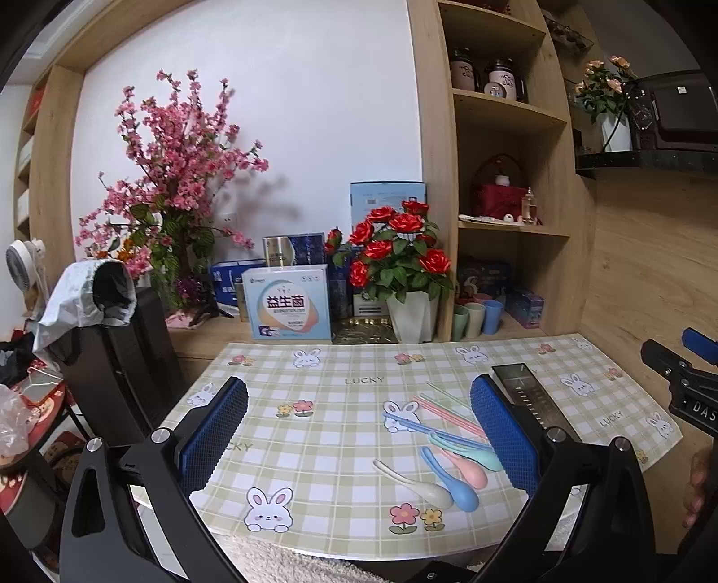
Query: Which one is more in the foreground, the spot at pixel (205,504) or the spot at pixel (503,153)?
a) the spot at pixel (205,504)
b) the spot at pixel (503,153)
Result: a
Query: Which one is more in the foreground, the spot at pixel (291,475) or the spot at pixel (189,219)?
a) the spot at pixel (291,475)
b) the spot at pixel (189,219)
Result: a
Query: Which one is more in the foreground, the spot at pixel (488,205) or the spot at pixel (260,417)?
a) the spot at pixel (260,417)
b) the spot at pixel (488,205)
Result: a
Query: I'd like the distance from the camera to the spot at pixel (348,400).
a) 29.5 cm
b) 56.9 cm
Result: b
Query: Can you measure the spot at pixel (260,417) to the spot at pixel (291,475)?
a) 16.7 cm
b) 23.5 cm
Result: a
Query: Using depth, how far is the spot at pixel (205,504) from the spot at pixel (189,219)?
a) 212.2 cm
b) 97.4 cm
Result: b
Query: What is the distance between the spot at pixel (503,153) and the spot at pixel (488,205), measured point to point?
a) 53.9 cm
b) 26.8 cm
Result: b
